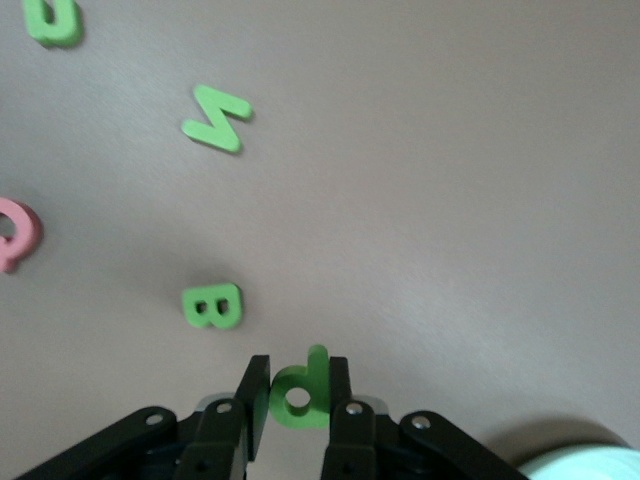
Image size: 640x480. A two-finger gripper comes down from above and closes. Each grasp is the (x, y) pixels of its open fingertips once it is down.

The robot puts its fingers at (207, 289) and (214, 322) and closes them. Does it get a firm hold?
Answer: No

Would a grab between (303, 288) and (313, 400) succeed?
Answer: No

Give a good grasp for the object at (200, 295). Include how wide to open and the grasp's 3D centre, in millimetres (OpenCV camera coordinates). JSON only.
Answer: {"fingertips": [[212, 264], [216, 342]], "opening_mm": 47, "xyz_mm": [-63, 35, 226]}

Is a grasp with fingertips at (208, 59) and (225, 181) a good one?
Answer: Yes

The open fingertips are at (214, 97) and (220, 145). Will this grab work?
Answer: No

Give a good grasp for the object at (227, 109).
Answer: [[202, 171], [235, 72]]

